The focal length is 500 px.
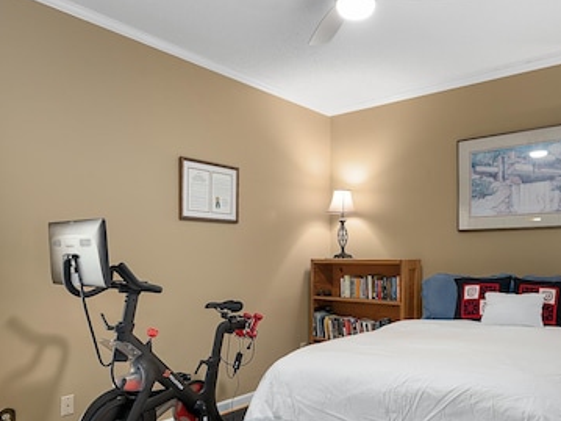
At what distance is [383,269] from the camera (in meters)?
4.47

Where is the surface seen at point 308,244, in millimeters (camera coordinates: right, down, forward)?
(282, 338, 4788)

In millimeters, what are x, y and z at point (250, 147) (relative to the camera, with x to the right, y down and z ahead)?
(-234, -515, 4299)

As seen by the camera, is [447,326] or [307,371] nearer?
[307,371]

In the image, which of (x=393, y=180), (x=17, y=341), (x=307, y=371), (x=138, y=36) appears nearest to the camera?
(x=307, y=371)

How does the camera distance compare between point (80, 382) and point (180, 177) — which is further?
point (180, 177)

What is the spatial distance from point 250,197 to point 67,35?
1.72 m

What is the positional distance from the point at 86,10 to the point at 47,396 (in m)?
2.31

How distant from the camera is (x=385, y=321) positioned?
419cm

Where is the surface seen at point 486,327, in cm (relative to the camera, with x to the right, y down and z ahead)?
(132, 75, 300)

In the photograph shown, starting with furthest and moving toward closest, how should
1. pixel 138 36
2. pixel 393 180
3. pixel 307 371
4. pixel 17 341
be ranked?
pixel 393 180
pixel 138 36
pixel 17 341
pixel 307 371

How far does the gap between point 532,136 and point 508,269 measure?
3.40ft

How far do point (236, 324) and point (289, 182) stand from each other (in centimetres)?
189

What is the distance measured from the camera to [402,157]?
14.8 feet

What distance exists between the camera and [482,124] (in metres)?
4.01

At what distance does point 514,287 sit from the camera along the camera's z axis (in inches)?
134

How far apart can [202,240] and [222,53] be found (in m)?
1.38

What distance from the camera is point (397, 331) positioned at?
3.05 m

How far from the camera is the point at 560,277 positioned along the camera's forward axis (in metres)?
3.27

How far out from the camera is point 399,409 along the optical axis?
1.91m

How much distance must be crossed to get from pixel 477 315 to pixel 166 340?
7.30 feet

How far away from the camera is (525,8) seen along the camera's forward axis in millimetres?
2967
